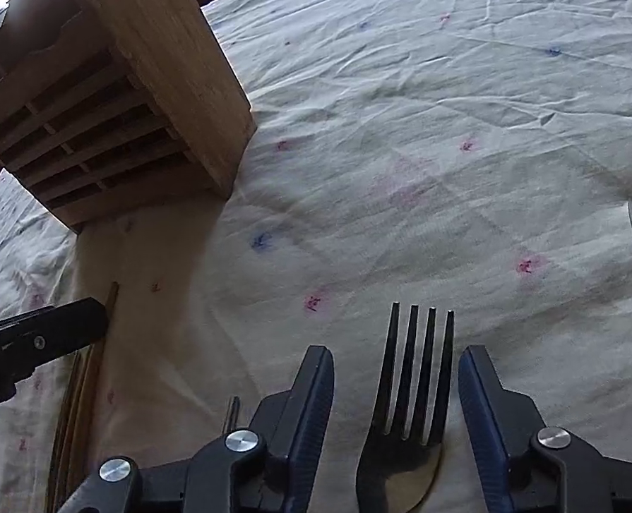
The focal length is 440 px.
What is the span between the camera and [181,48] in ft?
0.597

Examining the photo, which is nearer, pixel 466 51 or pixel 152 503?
pixel 152 503

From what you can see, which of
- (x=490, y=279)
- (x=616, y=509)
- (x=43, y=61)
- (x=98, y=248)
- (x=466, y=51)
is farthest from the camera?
(x=98, y=248)

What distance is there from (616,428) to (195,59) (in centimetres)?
22.5

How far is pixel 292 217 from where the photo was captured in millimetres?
186

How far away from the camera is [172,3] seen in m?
0.172

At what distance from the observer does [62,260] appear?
257 millimetres

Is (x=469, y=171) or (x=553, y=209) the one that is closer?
(x=553, y=209)

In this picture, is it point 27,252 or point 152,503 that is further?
point 27,252

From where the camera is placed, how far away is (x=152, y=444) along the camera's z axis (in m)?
0.152

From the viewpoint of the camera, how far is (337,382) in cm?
13.6

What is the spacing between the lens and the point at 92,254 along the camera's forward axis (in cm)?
24.2

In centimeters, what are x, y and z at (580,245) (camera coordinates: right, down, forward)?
(8.6, -0.3, 12.4)

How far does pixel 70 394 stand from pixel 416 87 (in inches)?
9.18

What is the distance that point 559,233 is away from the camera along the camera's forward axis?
13.0 centimetres

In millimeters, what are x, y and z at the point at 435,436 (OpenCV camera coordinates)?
(32, 52, 113)

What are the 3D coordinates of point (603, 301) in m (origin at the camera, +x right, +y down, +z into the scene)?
(0.086, 0.014, 0.111)

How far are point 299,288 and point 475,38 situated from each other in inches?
6.71

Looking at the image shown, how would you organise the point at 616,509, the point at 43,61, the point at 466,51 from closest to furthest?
the point at 616,509, the point at 43,61, the point at 466,51

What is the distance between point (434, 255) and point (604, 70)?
0.425ft

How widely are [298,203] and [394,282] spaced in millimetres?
63

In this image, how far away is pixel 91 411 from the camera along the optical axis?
0.575 ft

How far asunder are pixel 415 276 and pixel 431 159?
0.183 ft
